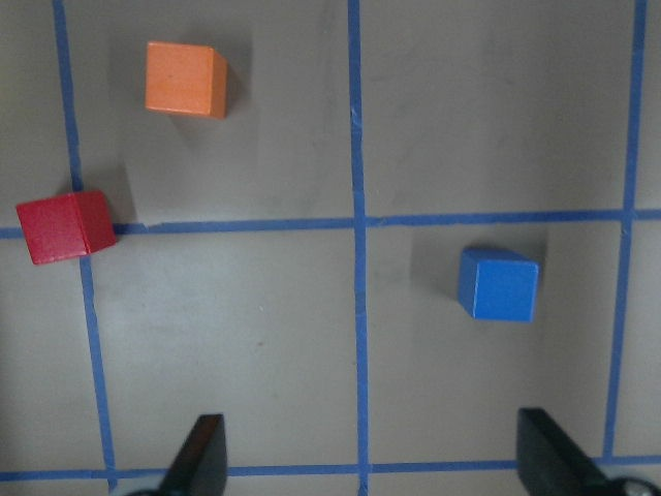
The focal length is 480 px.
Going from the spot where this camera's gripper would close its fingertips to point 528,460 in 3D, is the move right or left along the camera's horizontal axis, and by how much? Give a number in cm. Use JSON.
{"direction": "right", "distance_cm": 4.4}

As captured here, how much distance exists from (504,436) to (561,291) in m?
0.151

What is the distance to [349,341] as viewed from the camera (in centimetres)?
44.4

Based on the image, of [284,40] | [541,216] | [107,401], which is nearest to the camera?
[284,40]

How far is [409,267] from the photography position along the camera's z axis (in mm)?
432

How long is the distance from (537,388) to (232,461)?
0.302 meters

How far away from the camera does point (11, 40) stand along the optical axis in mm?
392

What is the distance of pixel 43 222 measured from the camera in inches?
14.68

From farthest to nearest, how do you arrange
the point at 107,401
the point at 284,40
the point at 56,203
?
the point at 107,401, the point at 284,40, the point at 56,203

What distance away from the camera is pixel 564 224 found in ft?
1.396

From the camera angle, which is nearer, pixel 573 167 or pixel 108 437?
pixel 573 167

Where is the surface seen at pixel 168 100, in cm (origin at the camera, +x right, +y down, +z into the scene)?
(-12.6, -10.8, 35.7)

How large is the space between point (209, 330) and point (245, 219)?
4.29 inches

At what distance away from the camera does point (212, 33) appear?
394 millimetres

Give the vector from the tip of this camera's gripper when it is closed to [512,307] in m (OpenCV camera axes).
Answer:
(0.132, -0.009, 0.227)

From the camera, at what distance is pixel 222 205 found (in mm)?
420

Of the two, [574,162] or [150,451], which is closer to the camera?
[574,162]

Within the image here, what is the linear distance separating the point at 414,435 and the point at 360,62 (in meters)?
0.347

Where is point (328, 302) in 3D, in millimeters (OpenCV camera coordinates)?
(-7, 53, 437)

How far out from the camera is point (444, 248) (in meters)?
0.429

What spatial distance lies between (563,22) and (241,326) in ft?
1.254

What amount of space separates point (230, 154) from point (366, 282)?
164mm

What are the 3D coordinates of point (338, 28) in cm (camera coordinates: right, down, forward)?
(0.1, -17.9, 39.5)

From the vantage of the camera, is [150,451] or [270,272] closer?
[270,272]

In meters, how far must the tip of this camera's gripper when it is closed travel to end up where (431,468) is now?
0.356

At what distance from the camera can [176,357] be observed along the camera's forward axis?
1.460 ft

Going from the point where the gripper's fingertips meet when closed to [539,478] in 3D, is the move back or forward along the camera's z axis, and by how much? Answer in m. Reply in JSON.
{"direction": "back", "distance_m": 0.030}
